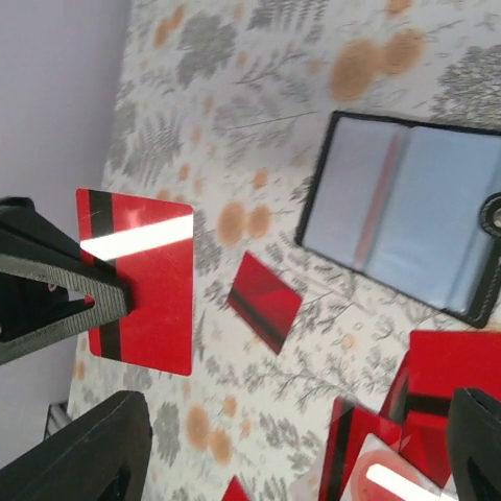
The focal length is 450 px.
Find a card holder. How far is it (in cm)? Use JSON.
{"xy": [420, 216], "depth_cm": 26.2}
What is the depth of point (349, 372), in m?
0.302
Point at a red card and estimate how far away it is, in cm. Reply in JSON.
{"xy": [137, 230], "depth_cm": 19.3}
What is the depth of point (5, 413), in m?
0.684
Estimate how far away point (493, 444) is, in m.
0.075
